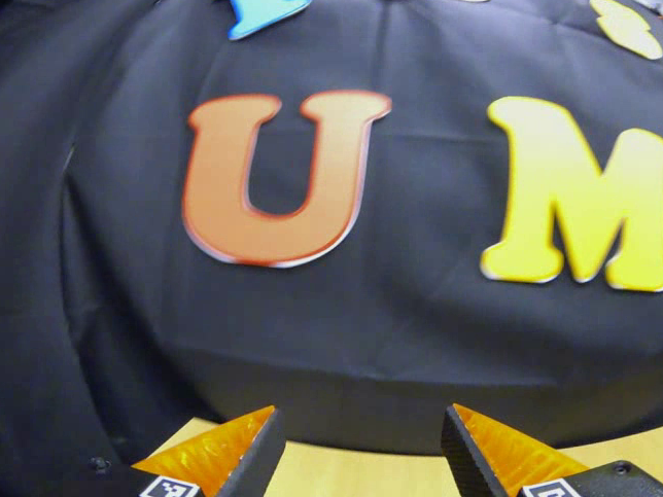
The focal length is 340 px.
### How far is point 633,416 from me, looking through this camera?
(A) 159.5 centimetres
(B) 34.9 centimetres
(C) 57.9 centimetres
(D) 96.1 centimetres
B

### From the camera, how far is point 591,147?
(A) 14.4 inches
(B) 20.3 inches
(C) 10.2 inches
A

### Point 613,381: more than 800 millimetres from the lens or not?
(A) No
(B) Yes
A

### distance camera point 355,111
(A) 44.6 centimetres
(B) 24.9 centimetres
A

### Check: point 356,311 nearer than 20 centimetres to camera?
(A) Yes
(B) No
B

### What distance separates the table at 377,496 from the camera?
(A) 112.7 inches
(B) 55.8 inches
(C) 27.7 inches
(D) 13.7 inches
D

